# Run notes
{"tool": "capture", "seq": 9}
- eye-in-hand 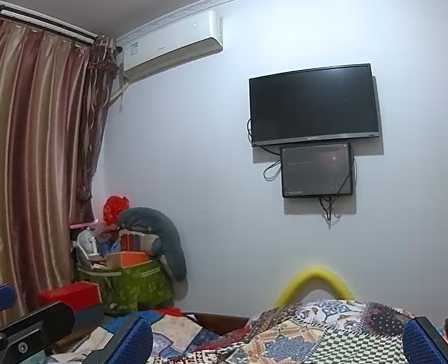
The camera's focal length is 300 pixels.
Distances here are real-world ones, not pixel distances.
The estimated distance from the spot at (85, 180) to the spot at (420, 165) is 7.4 feet.
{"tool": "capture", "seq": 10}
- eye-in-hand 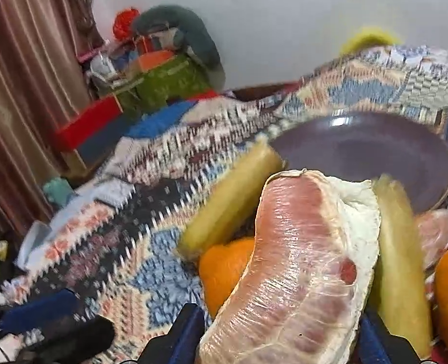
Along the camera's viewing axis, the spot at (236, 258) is 0.5 feet out.
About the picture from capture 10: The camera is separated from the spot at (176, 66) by 5.2 feet.
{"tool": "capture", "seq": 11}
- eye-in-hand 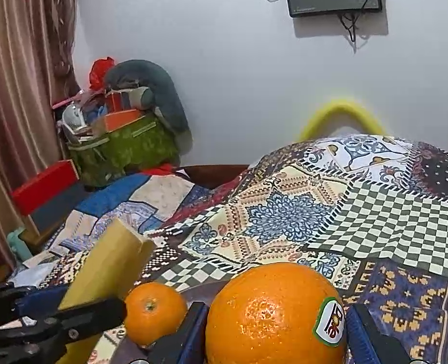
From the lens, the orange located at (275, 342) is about 0.3 feet away.
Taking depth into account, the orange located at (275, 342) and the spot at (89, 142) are 5.5 feet apart.
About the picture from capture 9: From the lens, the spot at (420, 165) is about 4.4 feet away.
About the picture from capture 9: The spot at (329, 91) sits 5.0 feet from the camera.
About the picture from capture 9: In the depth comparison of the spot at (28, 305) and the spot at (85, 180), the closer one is the spot at (28, 305).
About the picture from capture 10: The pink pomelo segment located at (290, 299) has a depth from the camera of 0.3 feet.
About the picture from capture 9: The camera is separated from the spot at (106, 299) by 5.5 feet.
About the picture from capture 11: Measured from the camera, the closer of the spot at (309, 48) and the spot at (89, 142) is the spot at (309, 48).
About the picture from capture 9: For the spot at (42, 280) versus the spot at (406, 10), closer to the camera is the spot at (406, 10).
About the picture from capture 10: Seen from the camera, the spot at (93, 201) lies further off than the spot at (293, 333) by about 1.2 feet.
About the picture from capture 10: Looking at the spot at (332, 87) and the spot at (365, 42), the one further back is the spot at (365, 42).
